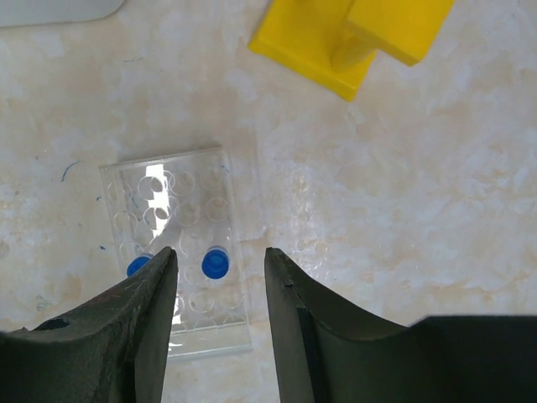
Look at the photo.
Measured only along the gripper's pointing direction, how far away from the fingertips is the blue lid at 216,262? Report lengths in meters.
Approx. 0.011 m.
